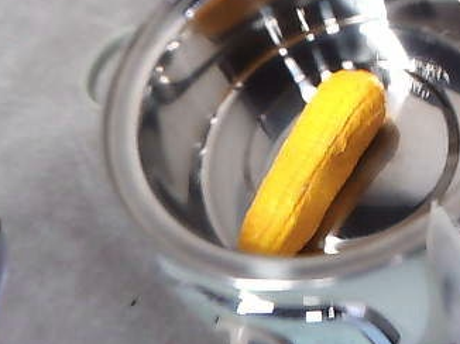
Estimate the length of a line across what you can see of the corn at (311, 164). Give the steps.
Real size ≈ 4.1 cm
Edges: (282, 146), (343, 184)
Apparent size = √((343 - 282)² + (184 - 146)²) = 72 px
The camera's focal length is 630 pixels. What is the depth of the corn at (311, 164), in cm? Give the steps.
Depth = focal length · real size / apparent size = 630 · 4.1 / 72 = 35.9 cm
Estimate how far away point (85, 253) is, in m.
0.486
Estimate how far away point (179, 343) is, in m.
0.413
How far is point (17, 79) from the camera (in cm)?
64.0
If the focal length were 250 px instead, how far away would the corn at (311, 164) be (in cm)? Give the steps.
Depth = focal length · real size / apparent size = 250 · 4.1 / 72 = 14.2 cm
